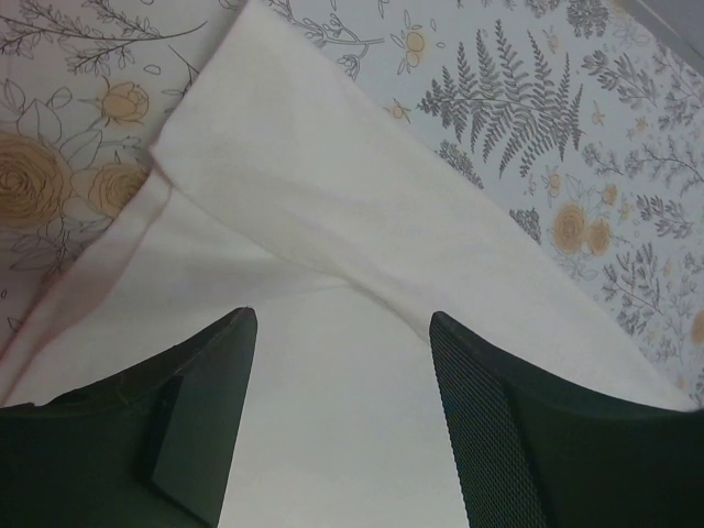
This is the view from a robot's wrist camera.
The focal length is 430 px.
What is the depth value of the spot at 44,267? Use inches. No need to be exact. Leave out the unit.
7
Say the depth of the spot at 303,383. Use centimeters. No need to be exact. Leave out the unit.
25
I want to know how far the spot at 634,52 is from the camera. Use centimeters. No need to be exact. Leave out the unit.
35
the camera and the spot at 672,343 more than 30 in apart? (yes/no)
No
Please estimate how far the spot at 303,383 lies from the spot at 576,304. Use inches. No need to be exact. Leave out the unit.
10
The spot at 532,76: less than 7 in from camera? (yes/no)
No
